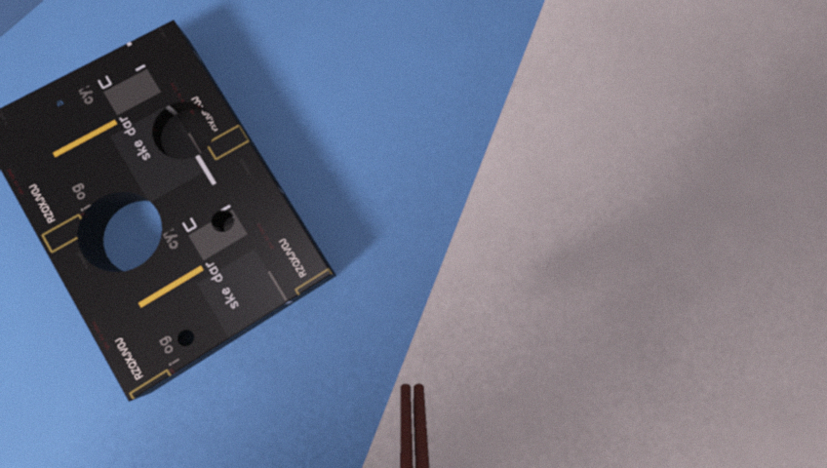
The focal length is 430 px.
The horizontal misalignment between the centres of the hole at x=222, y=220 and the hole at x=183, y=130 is 0.04 m.
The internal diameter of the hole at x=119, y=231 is 0.03 m.
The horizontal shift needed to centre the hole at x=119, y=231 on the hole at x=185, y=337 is 0.05 m.
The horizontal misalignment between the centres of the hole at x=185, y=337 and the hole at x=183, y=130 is 0.08 m.
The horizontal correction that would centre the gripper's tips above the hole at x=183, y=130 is 0.13 m.
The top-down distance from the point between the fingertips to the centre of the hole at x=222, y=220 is 0.09 m.
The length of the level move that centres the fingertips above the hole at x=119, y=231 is 0.12 m.
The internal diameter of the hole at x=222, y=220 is 0.01 m.
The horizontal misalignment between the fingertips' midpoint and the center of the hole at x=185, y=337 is 0.08 m.
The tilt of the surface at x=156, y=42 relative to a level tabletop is 0 degrees.
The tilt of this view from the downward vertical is 9 degrees.
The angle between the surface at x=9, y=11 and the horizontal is 90 degrees.
